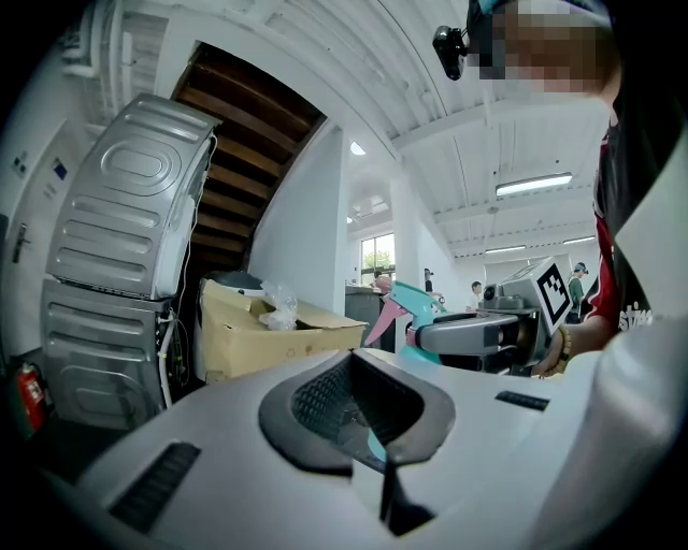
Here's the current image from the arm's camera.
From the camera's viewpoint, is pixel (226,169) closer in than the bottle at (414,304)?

Nope

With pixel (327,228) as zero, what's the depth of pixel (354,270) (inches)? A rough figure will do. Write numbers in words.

One hundred inches

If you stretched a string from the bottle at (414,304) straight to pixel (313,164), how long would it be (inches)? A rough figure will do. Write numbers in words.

Sixty-seven inches

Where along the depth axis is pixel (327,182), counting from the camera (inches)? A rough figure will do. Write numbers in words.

Forty-six inches

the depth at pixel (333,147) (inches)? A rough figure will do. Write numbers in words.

Forty-eight inches

